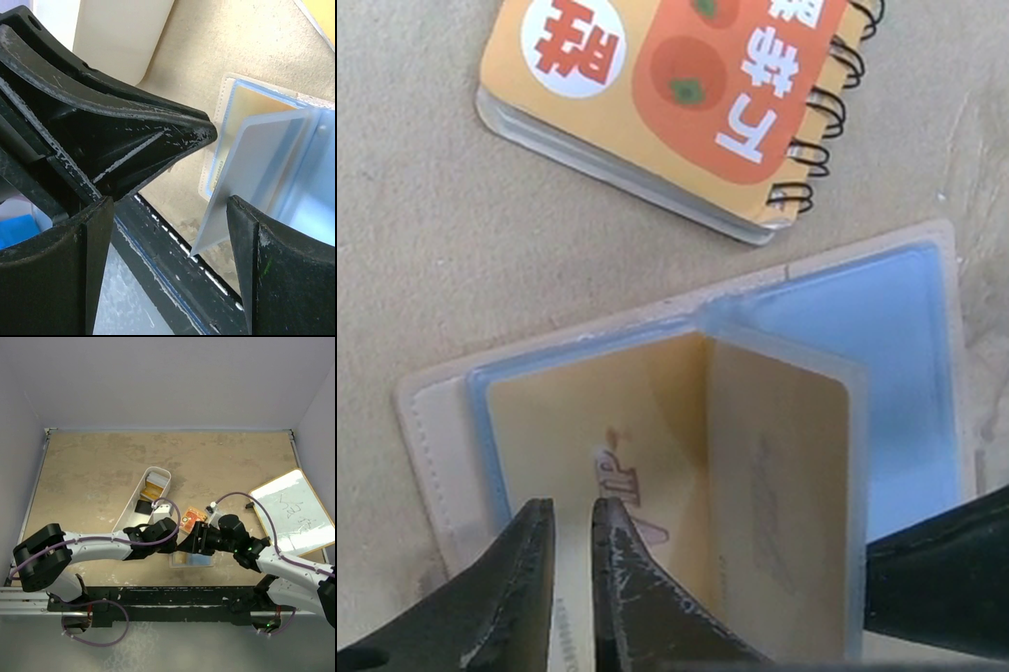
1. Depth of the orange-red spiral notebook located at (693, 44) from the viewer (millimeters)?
168 mm
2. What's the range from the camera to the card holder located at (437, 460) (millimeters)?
162 mm
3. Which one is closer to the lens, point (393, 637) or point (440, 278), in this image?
Point (393, 637)
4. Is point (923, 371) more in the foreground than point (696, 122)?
No
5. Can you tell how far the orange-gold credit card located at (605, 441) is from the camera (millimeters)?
178 mm
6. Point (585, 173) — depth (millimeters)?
172 mm
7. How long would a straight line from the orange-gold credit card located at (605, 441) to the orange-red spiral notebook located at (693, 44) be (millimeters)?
91 mm
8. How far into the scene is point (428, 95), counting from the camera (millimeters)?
155 mm
